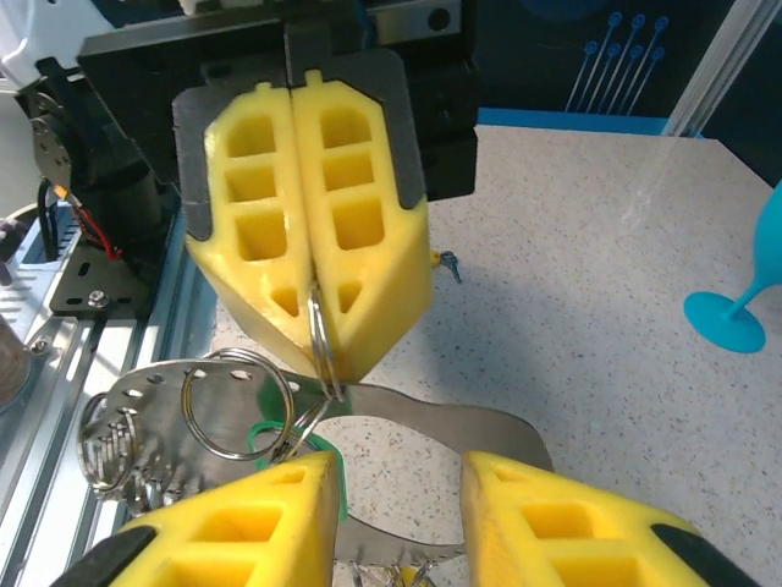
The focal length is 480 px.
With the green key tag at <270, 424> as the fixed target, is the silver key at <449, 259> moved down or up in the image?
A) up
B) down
B
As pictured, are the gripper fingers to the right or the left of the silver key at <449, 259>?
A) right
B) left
B
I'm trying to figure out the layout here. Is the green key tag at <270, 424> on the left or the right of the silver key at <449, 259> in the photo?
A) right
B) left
B
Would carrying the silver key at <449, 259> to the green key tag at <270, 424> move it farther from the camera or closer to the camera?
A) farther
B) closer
B
